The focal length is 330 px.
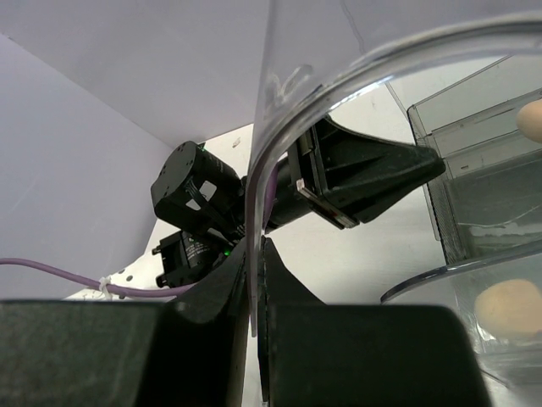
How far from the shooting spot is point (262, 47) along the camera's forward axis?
0.646 metres

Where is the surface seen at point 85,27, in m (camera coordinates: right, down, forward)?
(-0.396, -0.386, 0.700)

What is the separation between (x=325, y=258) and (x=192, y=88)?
538 mm

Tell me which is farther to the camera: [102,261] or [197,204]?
[102,261]

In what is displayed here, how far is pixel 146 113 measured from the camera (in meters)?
0.939

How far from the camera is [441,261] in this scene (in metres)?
0.406

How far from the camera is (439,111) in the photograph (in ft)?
1.116

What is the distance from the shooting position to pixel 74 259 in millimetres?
837

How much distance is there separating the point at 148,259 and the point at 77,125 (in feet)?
2.330

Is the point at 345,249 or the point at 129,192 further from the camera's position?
the point at 129,192

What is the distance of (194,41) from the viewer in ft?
2.196

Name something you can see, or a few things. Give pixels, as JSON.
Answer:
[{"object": "clear curved lid", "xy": [269, 127]}]

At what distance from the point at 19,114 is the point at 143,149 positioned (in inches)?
12.43

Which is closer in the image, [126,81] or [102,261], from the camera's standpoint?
[126,81]

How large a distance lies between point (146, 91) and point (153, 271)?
0.659 m

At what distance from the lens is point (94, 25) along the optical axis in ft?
2.262

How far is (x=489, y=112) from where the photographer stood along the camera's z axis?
0.330m

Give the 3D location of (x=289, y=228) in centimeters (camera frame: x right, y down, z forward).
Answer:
(3.3, 3.6, 60.4)
